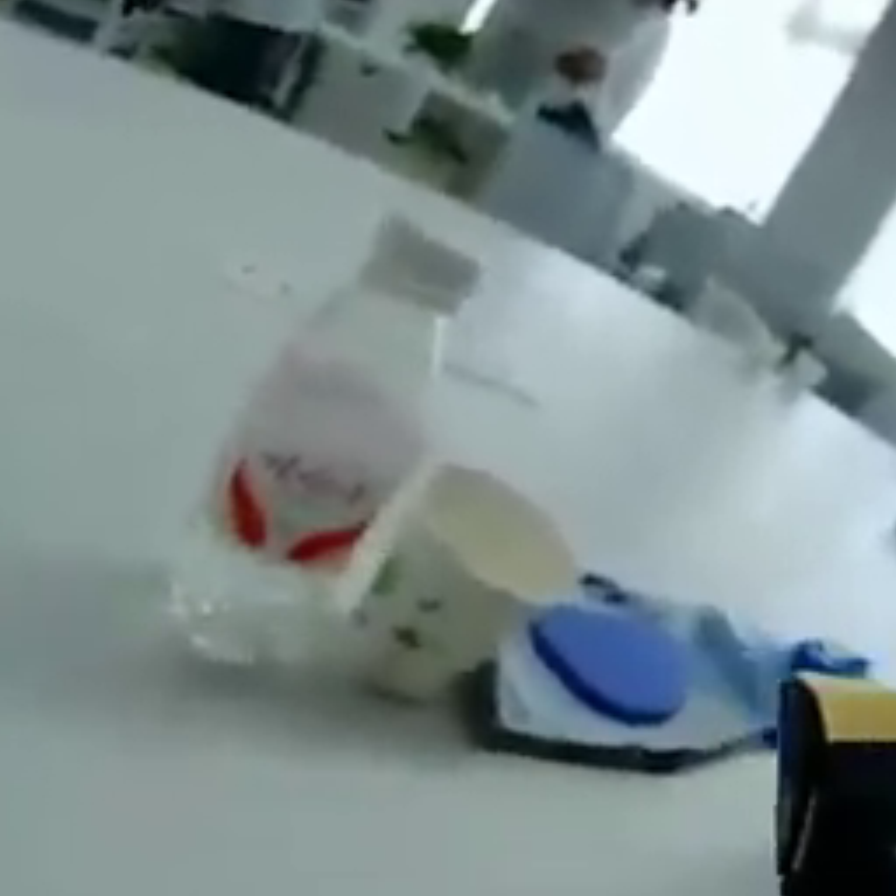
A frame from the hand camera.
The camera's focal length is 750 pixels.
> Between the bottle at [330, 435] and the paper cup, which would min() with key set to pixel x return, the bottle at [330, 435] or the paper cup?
The bottle.
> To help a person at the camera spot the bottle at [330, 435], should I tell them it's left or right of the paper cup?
Left.
